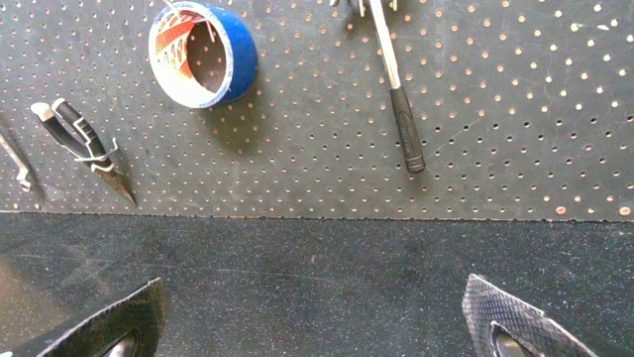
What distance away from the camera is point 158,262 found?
378 mm

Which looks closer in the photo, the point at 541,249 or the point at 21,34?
the point at 541,249

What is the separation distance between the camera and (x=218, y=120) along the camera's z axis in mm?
378

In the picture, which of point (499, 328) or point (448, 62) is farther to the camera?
point (448, 62)

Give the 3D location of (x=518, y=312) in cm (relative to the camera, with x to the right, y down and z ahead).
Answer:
(4.8, 3.1, 7.6)

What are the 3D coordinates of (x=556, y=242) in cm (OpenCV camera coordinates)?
(23.0, 5.8, 30.7)

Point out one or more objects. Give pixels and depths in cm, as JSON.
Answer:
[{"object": "tape roll", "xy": [203, 55], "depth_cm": 34.8}, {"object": "pliers", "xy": [87, 144], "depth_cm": 39.5}, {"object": "hammer", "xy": [396, 84], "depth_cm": 30.7}]

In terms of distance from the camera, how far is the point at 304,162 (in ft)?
1.23

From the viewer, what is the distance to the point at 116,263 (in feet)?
1.27

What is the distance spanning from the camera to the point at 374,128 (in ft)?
1.10

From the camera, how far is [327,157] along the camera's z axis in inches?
14.31

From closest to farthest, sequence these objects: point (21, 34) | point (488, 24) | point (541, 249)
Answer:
point (488, 24), point (541, 249), point (21, 34)

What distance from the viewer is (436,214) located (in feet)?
1.18

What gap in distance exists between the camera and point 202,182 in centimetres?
42.4

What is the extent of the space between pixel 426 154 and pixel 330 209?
0.423ft

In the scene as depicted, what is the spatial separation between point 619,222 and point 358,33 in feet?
1.02

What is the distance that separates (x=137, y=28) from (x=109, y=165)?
0.585ft

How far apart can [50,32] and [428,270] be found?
1.649 feet
